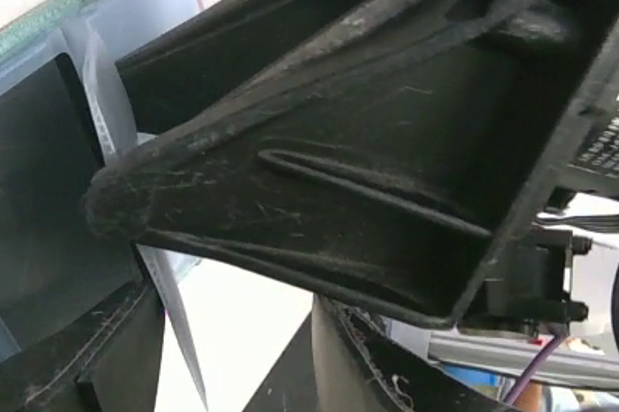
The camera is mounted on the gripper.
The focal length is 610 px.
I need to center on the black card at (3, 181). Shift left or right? Left
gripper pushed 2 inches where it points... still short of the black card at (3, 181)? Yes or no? No
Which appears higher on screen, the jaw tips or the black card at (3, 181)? The black card at (3, 181)
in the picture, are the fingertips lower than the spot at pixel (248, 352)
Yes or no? No
